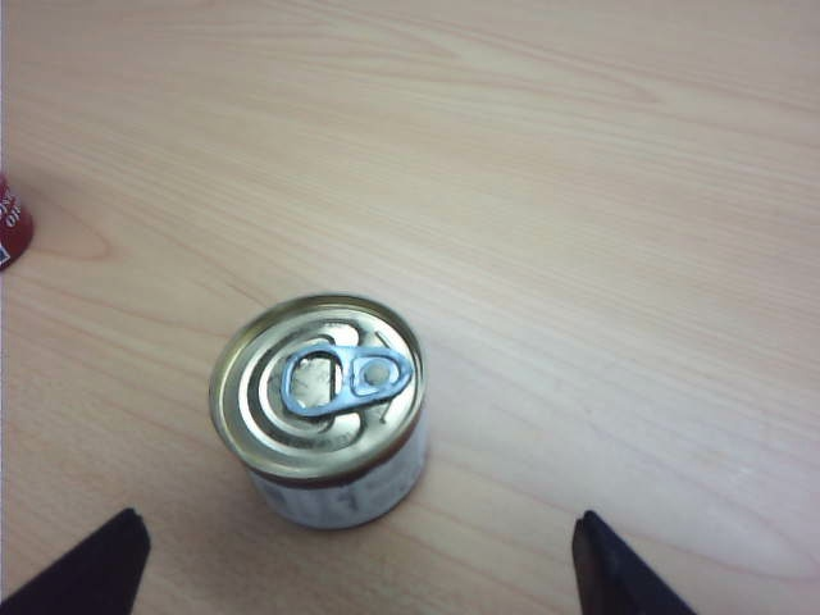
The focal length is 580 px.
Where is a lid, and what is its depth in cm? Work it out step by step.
Location: (317, 383)
Opposite edges: (210, 388), (422, 388)
Span in the image = 422 - 210 = 212 px
True span: about 5.3 cm
Depth = focal length * true span / span in the image = 580 * 5.3 / 212 = 14.5 cm
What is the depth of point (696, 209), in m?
0.242
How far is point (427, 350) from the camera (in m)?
0.200
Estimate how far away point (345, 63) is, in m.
0.333
